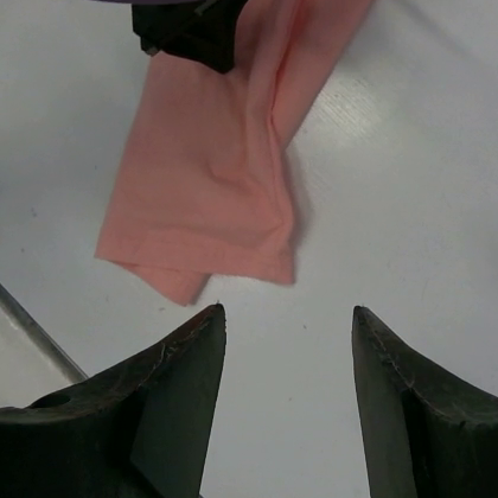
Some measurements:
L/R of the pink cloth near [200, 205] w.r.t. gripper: left
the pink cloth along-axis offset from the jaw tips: 0.223 metres
